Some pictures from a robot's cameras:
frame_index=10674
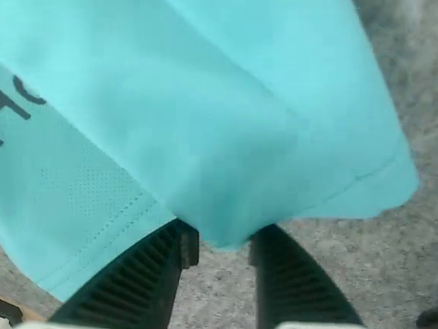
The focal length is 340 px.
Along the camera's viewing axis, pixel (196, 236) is 12.2 centimetres out.
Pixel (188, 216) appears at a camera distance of 12.1 centimetres.
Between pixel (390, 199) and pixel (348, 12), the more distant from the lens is pixel (390, 199).
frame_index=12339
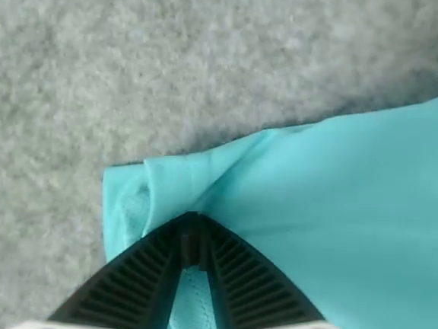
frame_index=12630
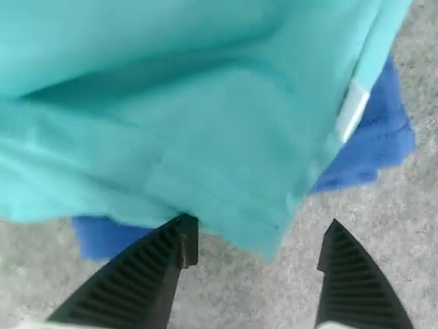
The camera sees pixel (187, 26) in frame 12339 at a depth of 11.1 centimetres.
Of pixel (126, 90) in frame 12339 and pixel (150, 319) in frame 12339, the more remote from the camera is pixel (126, 90) in frame 12339.
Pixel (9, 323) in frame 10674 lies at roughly 21.5 centimetres from the camera.
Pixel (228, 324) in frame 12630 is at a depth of 23.1 centimetres.
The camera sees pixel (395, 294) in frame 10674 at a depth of 15.0 centimetres.
